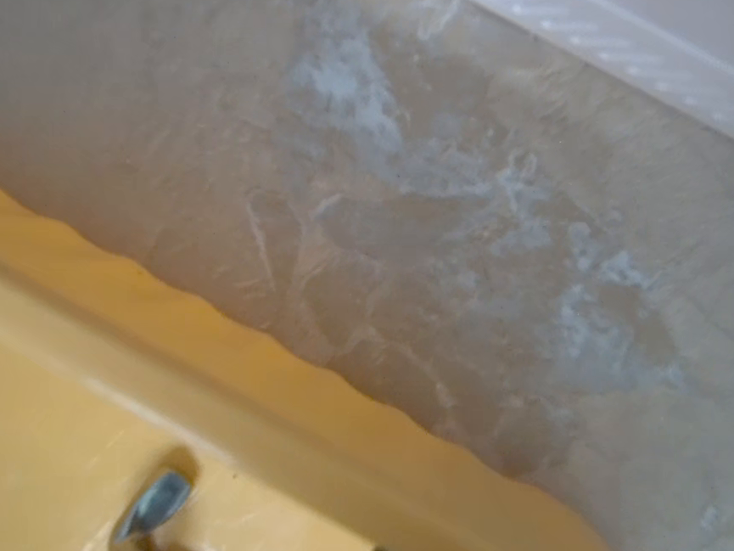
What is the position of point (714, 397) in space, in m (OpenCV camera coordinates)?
(0.078, 0.025, 0.121)

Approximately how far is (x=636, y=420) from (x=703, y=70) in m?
0.070

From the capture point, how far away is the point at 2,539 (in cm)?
14.0

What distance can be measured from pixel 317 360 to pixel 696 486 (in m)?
0.089

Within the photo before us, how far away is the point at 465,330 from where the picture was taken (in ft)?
0.413

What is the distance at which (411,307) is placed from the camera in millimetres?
127

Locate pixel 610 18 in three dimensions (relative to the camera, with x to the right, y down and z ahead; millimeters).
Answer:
(42, -41, 94)

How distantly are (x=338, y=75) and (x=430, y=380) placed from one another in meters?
0.065

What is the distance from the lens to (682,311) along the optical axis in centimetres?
12.0

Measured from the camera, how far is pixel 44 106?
0.131 meters

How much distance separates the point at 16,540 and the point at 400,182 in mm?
115

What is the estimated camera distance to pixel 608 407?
12.4cm

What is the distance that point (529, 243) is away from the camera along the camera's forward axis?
123mm

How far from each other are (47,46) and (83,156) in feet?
0.076

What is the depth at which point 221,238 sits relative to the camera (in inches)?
5.12

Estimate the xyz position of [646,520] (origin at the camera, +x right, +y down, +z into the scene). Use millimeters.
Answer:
(64, 51, 125)

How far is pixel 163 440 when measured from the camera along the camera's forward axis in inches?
5.24
